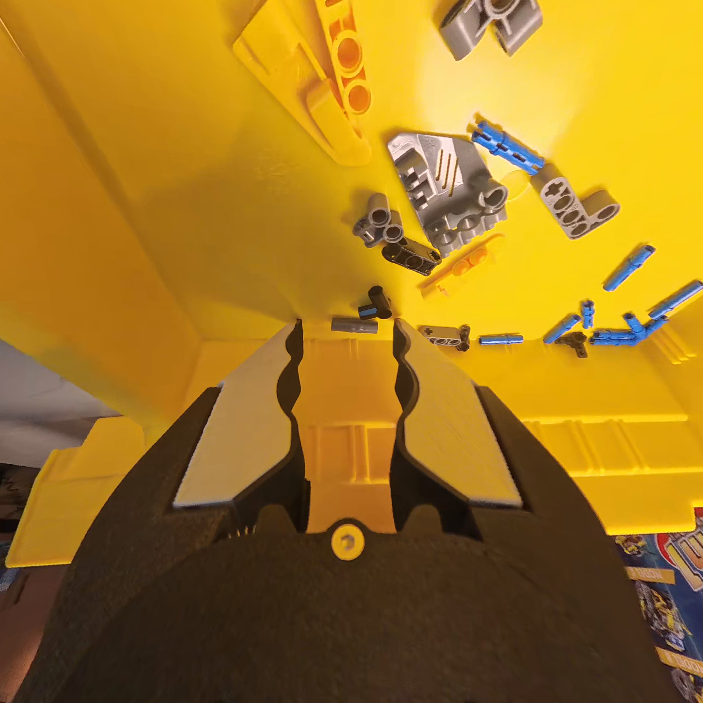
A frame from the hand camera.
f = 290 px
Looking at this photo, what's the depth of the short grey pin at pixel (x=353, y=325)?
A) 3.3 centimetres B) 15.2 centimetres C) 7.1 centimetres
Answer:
B)
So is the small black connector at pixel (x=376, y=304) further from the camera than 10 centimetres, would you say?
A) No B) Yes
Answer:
B)
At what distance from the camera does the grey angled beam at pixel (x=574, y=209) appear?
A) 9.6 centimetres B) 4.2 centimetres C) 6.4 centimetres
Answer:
A)
